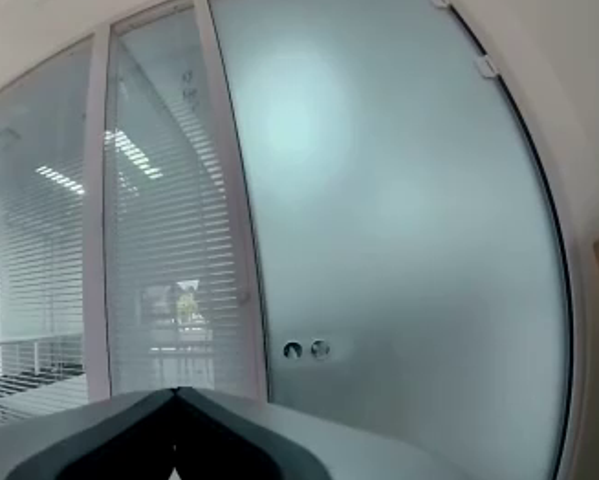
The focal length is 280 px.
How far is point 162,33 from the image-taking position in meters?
0.78

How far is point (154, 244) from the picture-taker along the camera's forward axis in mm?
634

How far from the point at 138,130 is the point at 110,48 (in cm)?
45.3

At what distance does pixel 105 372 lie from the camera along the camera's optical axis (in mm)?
534

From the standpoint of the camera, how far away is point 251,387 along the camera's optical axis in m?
0.58

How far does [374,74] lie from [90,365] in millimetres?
1137

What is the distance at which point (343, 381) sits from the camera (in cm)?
61.4

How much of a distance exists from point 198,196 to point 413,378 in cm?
67.3

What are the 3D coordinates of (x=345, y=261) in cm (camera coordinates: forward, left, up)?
(67.1, -10.6, -4.8)

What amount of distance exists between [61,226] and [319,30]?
1.03 m

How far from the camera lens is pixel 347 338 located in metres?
0.64

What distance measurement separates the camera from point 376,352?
634 millimetres

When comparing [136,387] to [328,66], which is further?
[328,66]

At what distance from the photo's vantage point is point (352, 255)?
67.5cm

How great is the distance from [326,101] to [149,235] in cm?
60.4

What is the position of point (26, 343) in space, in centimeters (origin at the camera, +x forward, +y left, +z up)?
(52.0, 79.7, -32.9)

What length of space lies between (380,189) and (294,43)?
0.52 m

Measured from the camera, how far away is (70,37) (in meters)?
0.74

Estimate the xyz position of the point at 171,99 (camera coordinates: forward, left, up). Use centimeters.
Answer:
(71.7, 35.1, 43.3)
